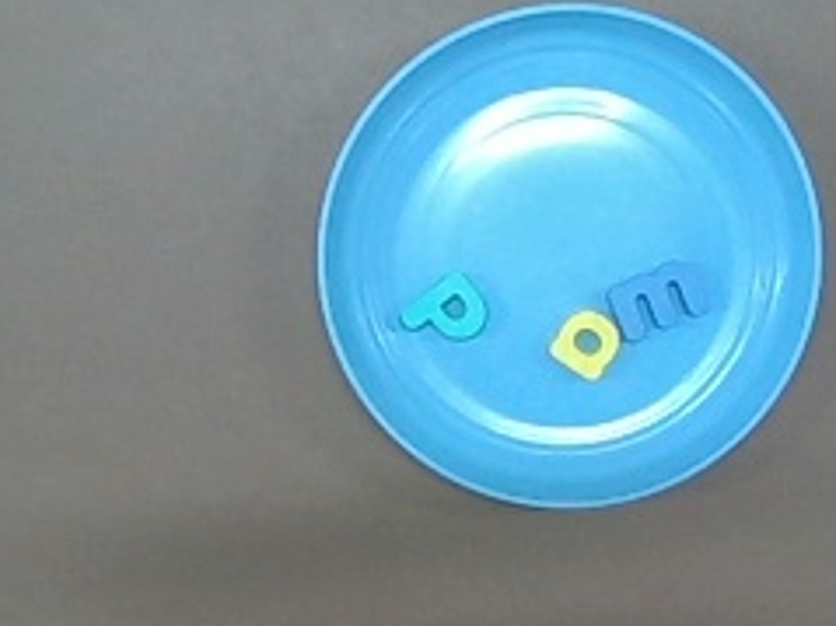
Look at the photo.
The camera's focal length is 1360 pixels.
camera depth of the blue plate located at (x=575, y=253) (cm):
54.8
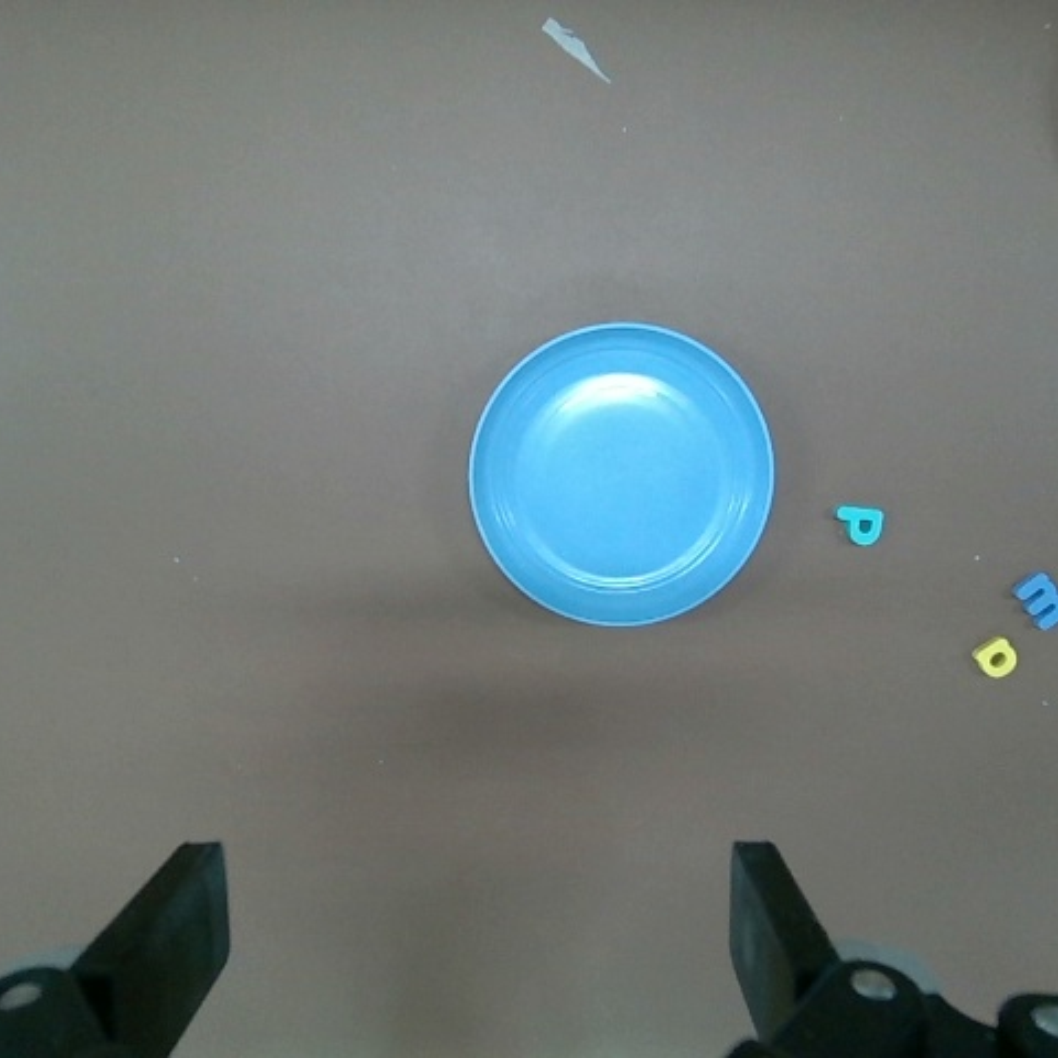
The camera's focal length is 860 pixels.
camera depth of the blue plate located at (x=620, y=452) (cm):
56.9
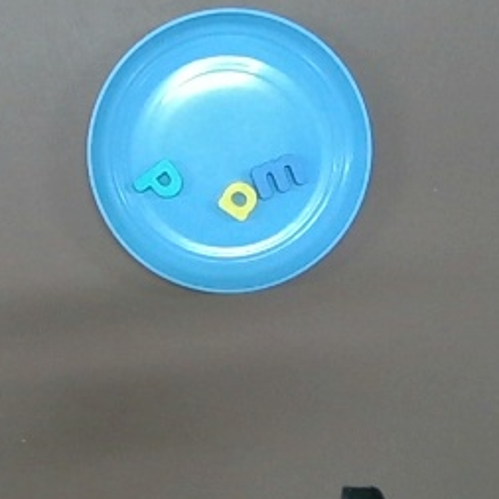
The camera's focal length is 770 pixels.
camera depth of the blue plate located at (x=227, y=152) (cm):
54.8
